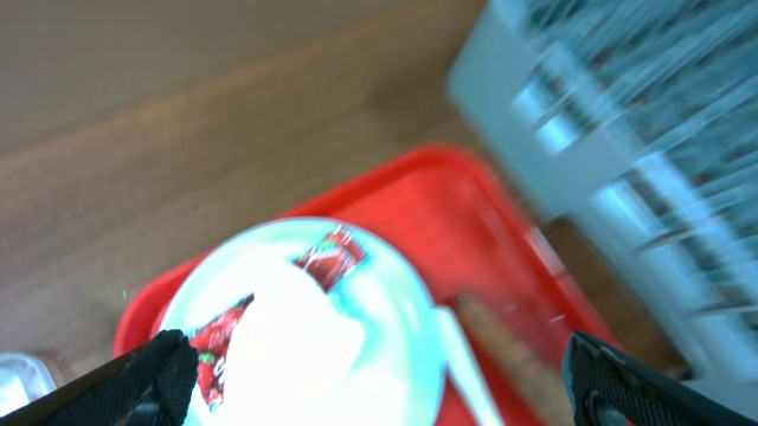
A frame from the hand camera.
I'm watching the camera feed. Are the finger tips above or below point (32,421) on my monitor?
Above

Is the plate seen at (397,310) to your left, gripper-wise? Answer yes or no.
No

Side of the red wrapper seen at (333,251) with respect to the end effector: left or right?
Left

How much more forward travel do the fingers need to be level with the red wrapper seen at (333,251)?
17 cm

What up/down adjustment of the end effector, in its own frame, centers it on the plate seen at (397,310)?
Down 11 cm

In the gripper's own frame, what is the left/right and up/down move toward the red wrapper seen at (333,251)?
Left 3 cm / down 7 cm

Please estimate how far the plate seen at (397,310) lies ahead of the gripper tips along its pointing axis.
14 cm

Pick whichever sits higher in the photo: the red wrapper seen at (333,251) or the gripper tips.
The red wrapper seen at (333,251)

